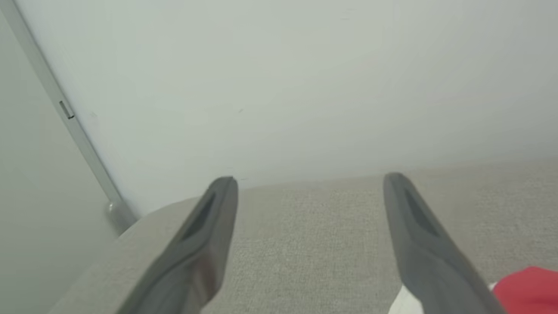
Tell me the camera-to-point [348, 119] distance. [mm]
roughly 621 mm
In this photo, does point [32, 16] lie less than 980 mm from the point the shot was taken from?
yes
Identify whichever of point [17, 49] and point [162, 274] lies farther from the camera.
point [17, 49]
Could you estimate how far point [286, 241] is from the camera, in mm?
roughly 366 mm
